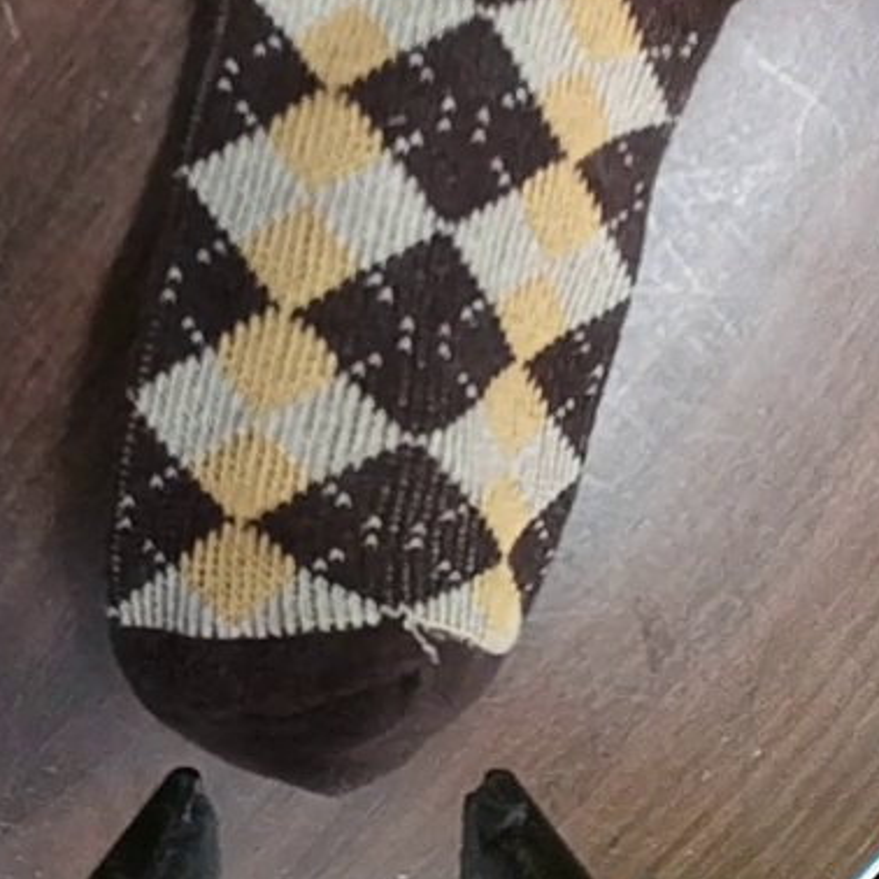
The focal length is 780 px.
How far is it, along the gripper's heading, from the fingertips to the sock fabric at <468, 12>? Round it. 5 centimeters
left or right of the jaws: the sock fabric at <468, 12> Right
